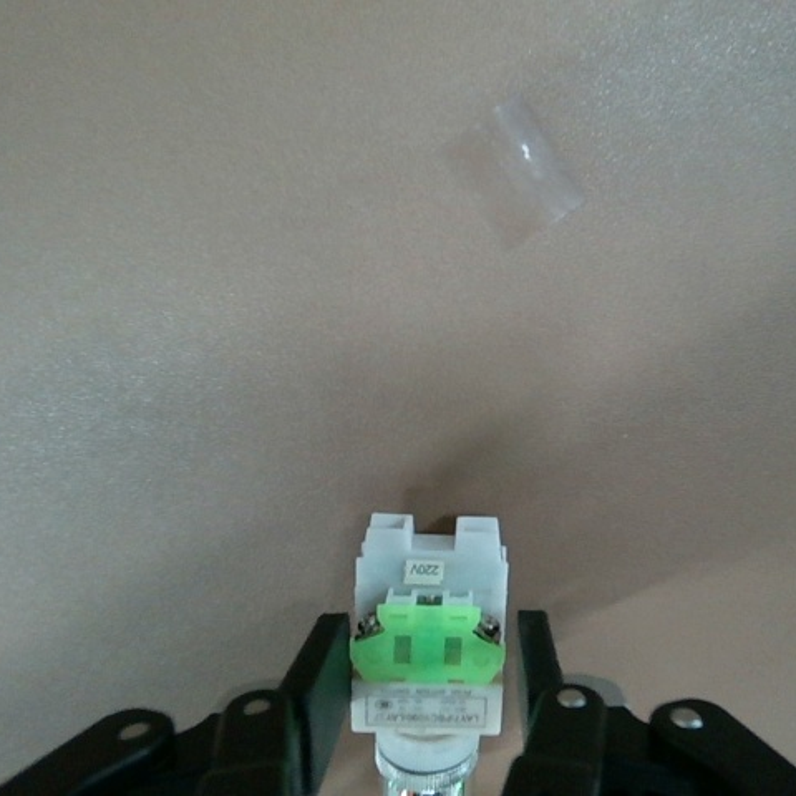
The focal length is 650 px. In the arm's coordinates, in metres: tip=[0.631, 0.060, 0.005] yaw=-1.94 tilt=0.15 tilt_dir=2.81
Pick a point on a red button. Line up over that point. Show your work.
Red button: at (428, 637)
Where the gripper would land: (434, 648)
Gap right in the image: about -0.001 m
Gap up in the image: about 0.013 m
Image right, in the arm's axes = (cos(yaw), sin(yaw)) = (cos(-1.94), sin(-1.94)) = (-0.361, -0.933)
Image up, in the arm's axes = (-sin(yaw), cos(yaw)) = (0.933, -0.361)
Move = gap right * image right + gap up * image up = -0.001 * (-0.361, -0.933) + 0.013 * (0.933, -0.361) = (0.012, -0.004) m
Goal = tip + move = (0.631, 0.060) + (0.012, -0.004) = (0.643, 0.056) m
Distance to move = sqrt(0.012^2 + (-0.004)^2) = 0.013 m
Lined up before the move (within 0.02 m)? 0.013 < 0.02, so yes
